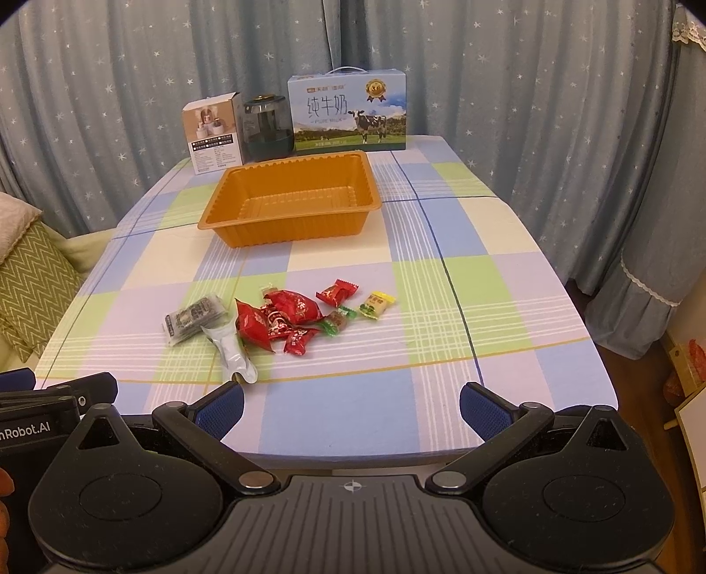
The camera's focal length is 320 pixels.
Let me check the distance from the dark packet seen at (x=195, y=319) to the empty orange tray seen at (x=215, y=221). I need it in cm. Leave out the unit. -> 19.2
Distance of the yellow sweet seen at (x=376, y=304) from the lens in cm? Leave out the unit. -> 38.8
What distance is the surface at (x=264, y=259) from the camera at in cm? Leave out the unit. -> 48.1
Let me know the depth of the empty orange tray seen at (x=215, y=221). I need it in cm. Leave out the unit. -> 48.7
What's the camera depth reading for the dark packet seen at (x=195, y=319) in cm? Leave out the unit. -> 37.3
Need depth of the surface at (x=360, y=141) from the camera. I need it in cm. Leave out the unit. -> 74.6
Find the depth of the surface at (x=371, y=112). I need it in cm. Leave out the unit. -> 69.5
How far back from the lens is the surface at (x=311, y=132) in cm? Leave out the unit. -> 72.1
